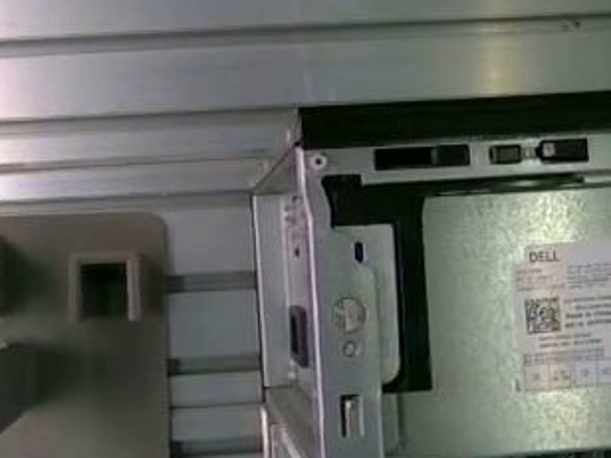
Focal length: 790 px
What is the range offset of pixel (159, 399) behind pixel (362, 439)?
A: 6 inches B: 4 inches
A
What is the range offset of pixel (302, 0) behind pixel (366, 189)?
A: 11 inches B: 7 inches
B
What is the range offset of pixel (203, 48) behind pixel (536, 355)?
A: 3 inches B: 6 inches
B
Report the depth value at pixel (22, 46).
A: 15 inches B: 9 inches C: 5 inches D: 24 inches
A
